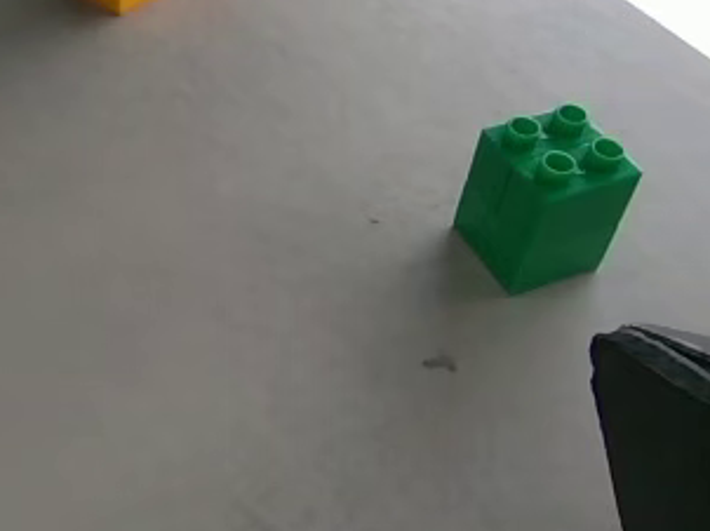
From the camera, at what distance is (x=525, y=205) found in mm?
254

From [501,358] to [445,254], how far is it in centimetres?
3.8

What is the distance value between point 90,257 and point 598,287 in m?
0.14

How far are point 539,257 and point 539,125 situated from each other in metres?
0.04

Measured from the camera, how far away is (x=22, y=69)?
1.008 feet

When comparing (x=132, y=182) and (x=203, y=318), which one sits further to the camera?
(x=132, y=182)

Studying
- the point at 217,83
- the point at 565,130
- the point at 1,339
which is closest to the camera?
the point at 1,339

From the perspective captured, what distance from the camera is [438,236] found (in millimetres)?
279

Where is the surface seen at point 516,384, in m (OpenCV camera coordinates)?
(0.040, 0.030, 0.246)

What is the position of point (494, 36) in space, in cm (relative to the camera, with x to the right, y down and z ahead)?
(5.1, -8.5, 35.6)

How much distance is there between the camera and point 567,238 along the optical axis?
262 mm

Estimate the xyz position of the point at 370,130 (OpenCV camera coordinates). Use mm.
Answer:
(4, -44, 308)

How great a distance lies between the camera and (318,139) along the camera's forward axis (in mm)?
302

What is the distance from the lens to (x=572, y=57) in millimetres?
351

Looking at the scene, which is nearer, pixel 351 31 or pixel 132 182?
pixel 132 182

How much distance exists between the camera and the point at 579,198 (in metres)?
0.25

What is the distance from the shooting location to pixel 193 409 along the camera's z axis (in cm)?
22.6

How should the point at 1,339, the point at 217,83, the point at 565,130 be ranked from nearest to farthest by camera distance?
the point at 1,339, the point at 565,130, the point at 217,83

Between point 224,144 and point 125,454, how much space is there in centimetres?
11.7

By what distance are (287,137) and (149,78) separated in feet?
0.18

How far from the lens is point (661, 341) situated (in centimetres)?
10.0

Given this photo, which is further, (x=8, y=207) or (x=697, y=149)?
(x=697, y=149)

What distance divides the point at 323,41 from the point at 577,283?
0.13 m
